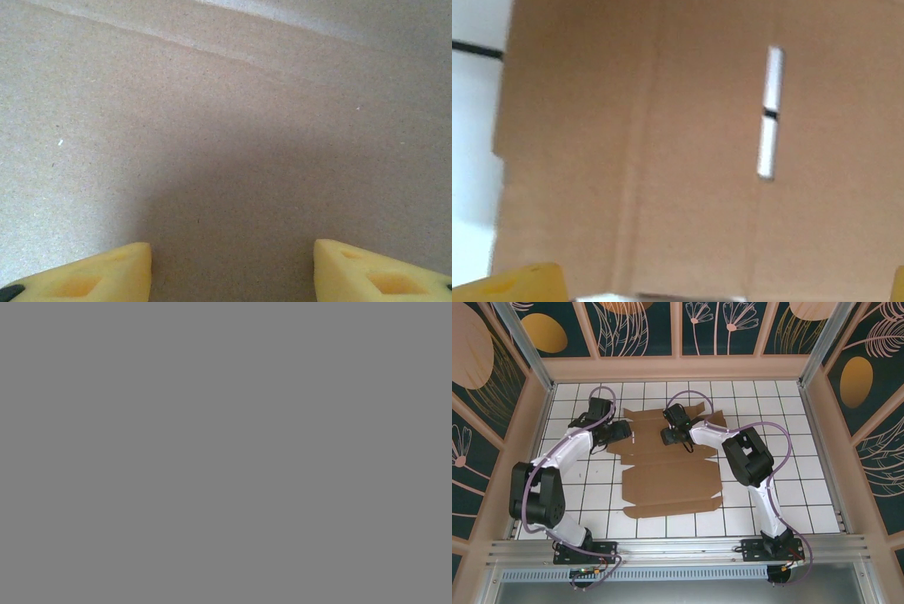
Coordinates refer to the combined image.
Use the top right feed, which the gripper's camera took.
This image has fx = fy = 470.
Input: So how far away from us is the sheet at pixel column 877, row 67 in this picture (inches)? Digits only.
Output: 8.6
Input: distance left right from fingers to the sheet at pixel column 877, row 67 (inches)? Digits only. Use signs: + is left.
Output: -2.8
